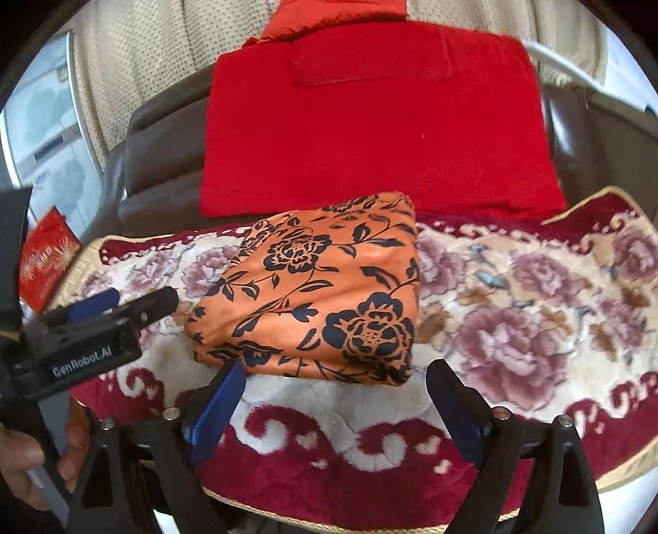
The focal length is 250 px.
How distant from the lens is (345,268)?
238 millimetres

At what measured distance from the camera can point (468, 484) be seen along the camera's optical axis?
13.7cm

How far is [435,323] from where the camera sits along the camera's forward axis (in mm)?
267

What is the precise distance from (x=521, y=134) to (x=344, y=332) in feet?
1.869

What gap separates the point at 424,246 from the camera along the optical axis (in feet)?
1.217

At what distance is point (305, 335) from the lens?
0.678 feet

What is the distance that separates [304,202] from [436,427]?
518mm

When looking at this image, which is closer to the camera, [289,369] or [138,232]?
[289,369]

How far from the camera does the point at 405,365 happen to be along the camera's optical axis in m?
0.194

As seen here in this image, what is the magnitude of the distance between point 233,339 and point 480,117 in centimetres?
59.8

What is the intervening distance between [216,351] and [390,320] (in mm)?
184

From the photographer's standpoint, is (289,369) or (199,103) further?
(199,103)

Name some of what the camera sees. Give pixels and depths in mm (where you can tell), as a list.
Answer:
- red box [45,256]
- garment [316,291]: 227 mm

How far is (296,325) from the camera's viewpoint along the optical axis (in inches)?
8.26

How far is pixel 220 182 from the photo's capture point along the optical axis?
0.579 metres

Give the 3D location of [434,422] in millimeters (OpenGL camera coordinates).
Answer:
(92, -117, -185)

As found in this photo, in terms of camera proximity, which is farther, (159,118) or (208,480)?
(159,118)

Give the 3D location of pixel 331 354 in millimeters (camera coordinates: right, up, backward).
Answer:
(2, -54, -203)
